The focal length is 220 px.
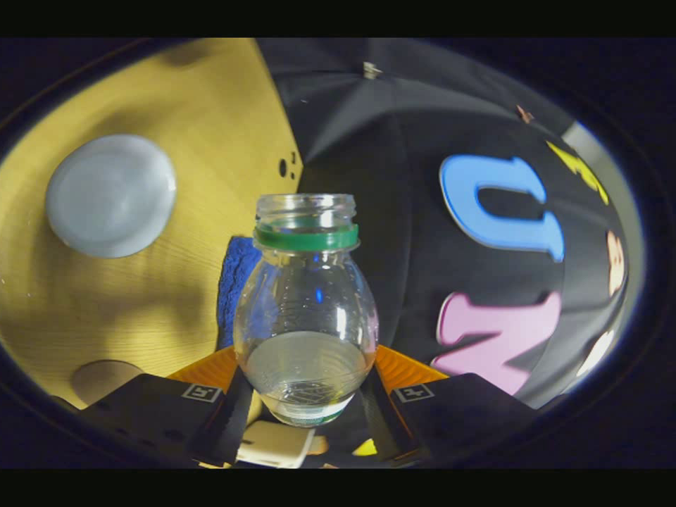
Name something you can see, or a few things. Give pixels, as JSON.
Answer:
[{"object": "coaster", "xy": [102, 379]}, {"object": "teacup", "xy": [110, 195]}]

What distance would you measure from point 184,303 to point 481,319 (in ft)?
1.714

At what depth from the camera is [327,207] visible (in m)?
0.074

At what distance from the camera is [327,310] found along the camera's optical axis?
0.078m

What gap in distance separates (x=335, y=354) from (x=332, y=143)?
576mm

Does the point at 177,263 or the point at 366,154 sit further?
the point at 366,154

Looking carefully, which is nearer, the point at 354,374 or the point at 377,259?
the point at 354,374

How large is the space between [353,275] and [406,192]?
1.518ft

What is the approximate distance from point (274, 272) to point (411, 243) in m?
0.420

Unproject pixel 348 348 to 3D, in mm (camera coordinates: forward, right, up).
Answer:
(80, 5, -44)

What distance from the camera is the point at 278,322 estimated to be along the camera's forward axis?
0.076 metres

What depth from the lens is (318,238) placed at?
0.073 meters

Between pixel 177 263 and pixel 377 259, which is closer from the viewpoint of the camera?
pixel 177 263

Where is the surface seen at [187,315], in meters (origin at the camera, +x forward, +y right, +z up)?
(0.178, -0.161, -0.075)

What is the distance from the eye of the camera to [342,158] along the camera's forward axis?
0.519 m

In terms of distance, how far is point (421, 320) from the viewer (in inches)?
15.66

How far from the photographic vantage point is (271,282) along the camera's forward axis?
0.079 metres

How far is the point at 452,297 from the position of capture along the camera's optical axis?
0.389 metres
